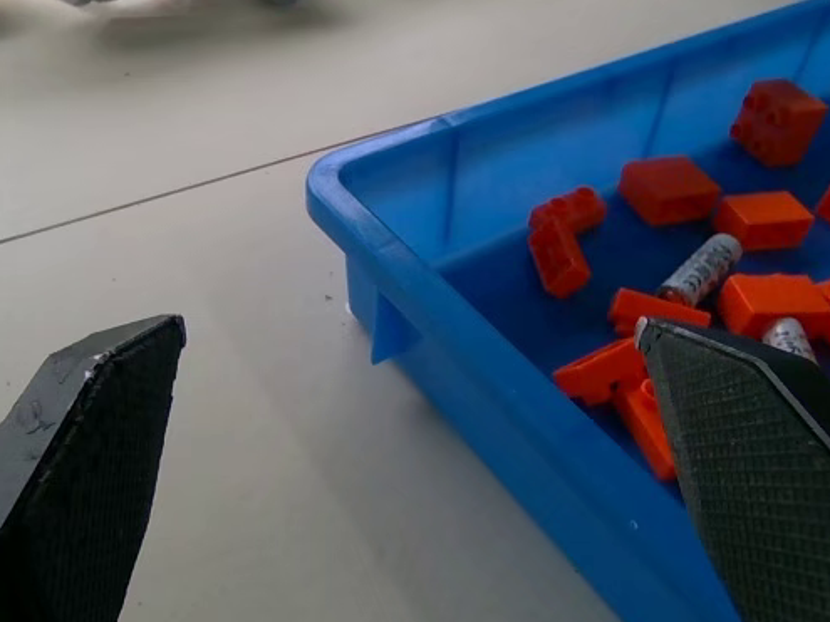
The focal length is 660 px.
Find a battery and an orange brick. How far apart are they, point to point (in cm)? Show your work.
Battery: at (711, 264), depth ~ 23.4 cm
Orange brick: at (763, 222), depth ~ 25.0 cm
Difference across the image ~ 3.3 cm
Depth difference = 25.0 - 23.4 = 1.6 cm
Total distance = sqrt(difference across the image**2 + depth difference**2) = sqrt(3.3**2 + 1.6**2) = 3.7 cm
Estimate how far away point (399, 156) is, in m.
0.207
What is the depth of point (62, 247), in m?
0.248
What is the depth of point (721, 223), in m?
0.262
